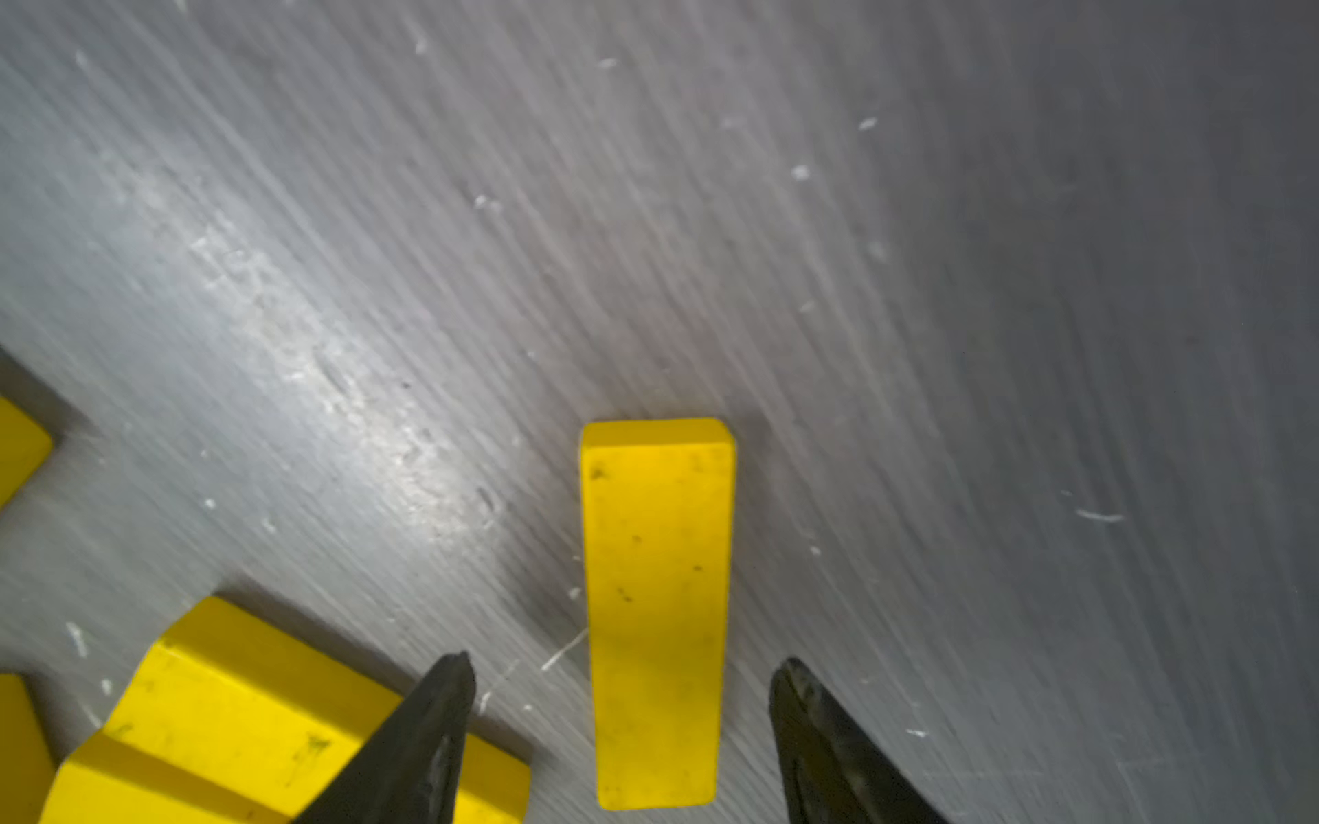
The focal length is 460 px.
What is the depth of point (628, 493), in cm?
8.4
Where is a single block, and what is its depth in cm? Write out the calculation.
Position in the image: (655, 605)
Endpoints: (587, 616), (728, 611)
Apparent size = √((728 − 587)² + (616 − 611)²) = 141 px
Real size ≈ 2.9 cm
Depth = focal length × real size ÷ apparent size = 460 × 2.9 ÷ 141 = 9.5 cm
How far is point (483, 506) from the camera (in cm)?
10.3
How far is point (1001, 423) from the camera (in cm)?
10.4
